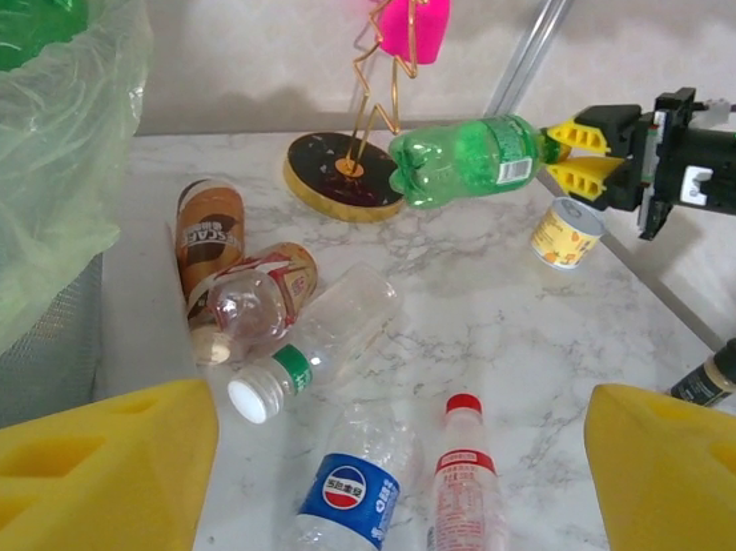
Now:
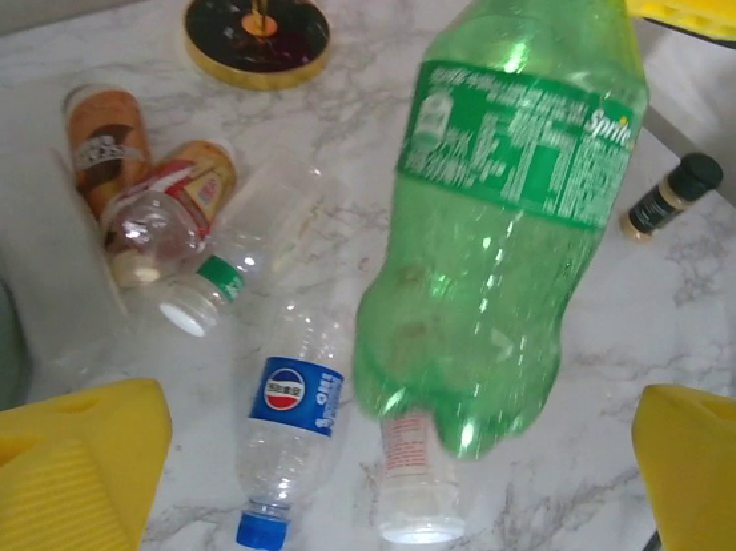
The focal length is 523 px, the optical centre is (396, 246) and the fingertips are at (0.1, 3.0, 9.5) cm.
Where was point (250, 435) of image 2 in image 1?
[300, 533]
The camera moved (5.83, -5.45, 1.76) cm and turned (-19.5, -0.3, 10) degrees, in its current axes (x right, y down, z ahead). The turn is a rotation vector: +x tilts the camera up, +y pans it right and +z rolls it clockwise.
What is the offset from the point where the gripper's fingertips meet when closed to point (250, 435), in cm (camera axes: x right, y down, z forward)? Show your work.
In image 1: (300, 533)
Lens distortion: small
Without the rotation = (300, 533) rotated by (19.5, 0.3, -10) degrees = (345, 342)
Disparity in x = 345 − 250 = 95 px
Pixels from centre = 345 − 396 = -51 px
Depth = (focal length × move right − pixels from centre × move ahead) ÷ disparity = (523 × 5.83 − (-51) × 1.76) ÷ 95 = (3049.09 − (-89.76)) ÷ 95 = 3138.85 ÷ 95 = 33.0 cm
Right of the camera ≈ -9.3 cm
Down from the camera ≈ 12.1 cm
From the fingertips = (right, down, depth) − fingertips = (-9.3, 12.1, 33.0) − (0.1, 3.0, 9.5) = (-9.4, 9.1, 23.5) cm
Between the fingers? no
